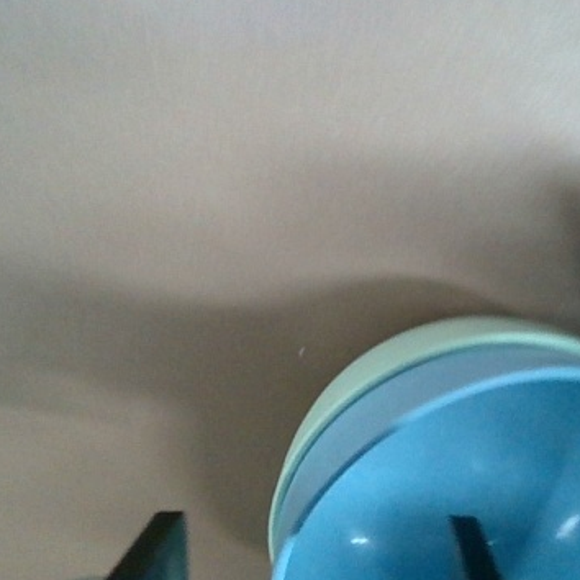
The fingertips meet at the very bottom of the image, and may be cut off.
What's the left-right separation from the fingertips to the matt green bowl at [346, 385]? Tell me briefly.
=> 0.8 cm to the right or so.
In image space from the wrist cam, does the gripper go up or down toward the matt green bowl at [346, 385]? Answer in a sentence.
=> Shift up, then it points at the matt green bowl at [346, 385].
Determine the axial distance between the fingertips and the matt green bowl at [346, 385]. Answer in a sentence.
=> It's 2.7 cm.
